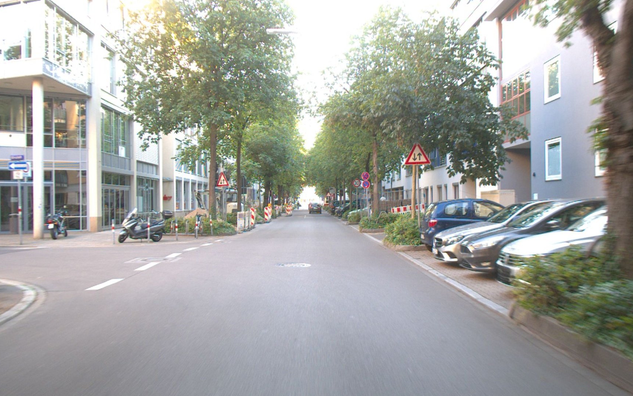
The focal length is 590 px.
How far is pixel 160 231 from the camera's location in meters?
24.9

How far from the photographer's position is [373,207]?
1483 inches

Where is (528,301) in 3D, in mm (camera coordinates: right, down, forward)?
(2673, 1246, 7473)

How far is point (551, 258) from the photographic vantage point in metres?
7.48

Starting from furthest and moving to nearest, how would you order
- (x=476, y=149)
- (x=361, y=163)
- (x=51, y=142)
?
(x=361, y=163) > (x=51, y=142) > (x=476, y=149)

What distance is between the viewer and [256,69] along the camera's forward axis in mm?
26130

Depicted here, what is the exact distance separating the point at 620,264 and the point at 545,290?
3.14ft

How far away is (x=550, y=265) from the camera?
7976 millimetres

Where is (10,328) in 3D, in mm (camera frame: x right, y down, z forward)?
(-3893, 1583, 7541)

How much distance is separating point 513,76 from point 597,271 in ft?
71.6

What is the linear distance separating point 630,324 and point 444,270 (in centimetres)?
802

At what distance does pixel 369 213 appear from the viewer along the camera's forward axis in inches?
1458

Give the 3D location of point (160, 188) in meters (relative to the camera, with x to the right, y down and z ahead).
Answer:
(-11.34, -0.69, 42.90)

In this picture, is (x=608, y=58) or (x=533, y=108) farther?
(x=533, y=108)

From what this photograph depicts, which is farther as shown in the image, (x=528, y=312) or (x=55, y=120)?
(x=55, y=120)

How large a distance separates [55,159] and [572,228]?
85.3 ft

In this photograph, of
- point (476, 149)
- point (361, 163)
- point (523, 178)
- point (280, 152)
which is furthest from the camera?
point (280, 152)

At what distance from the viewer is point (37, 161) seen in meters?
25.5

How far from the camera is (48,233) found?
2900 centimetres

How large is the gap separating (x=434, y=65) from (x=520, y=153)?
12762 mm

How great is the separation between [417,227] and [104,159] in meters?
19.7

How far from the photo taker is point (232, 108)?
88.9ft

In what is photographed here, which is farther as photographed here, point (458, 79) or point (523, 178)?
point (523, 178)
